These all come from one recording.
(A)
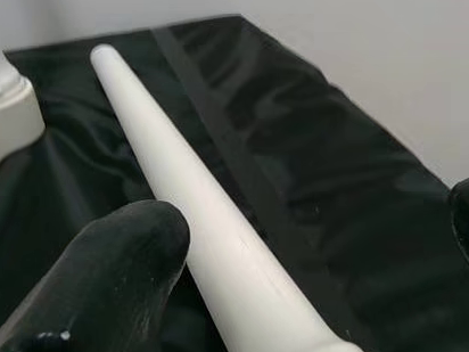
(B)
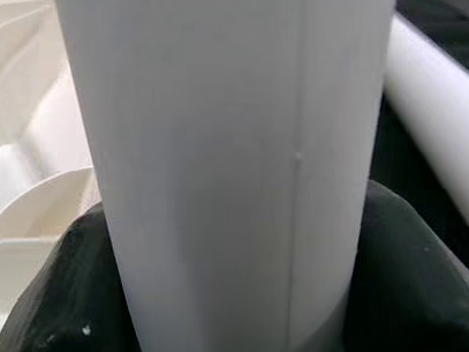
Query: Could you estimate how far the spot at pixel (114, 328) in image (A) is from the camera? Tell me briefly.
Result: Close to 2.7 inches.
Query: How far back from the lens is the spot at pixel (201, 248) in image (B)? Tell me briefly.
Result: I'd say 2.2 inches.
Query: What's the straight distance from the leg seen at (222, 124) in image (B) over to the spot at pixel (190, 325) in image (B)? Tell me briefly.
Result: 1.1 inches or so.
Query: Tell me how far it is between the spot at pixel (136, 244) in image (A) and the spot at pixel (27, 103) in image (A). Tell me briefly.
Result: That's roughly 12.2 inches.
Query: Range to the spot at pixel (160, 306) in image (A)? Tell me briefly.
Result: Roughly 3.4 inches.
